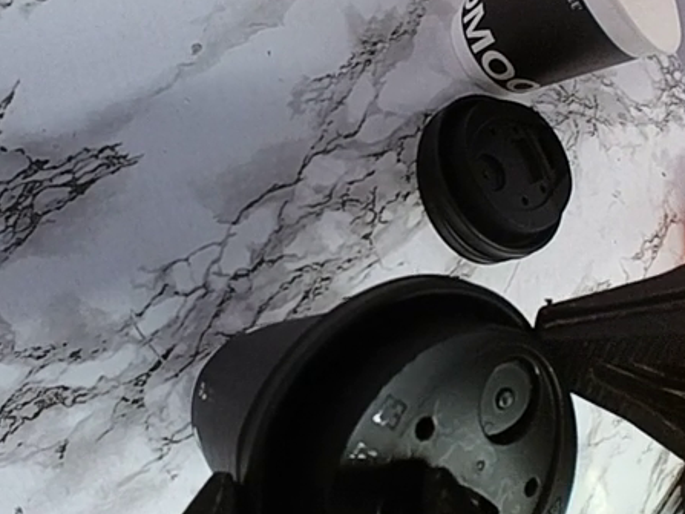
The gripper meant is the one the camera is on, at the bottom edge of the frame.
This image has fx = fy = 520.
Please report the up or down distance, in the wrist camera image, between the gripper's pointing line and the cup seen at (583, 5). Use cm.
up by 9.3
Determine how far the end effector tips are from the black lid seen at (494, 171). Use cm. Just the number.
18.9
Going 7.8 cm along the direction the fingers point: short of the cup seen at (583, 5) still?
yes
